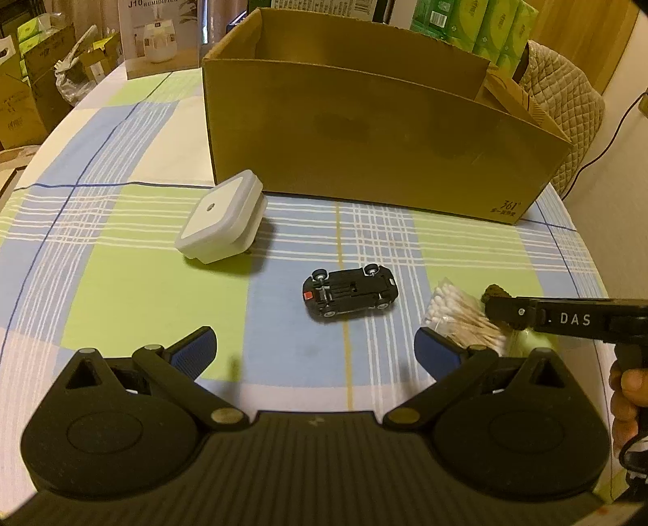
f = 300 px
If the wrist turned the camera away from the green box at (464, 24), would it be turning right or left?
left
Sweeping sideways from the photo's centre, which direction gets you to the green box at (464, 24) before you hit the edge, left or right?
right
